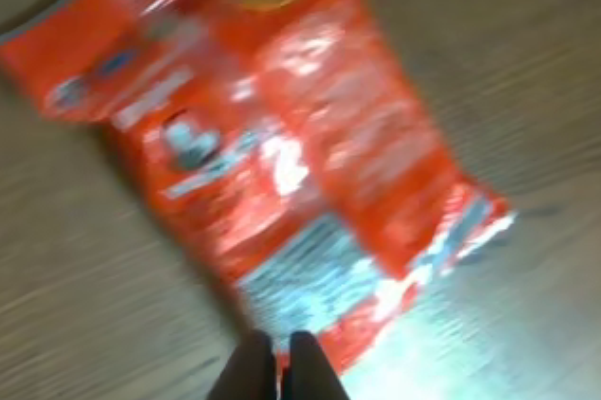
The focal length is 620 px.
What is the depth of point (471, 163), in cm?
26.8
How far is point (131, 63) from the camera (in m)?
0.184
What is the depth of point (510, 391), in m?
0.272
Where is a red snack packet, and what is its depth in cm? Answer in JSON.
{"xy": [211, 52], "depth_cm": 18.9}
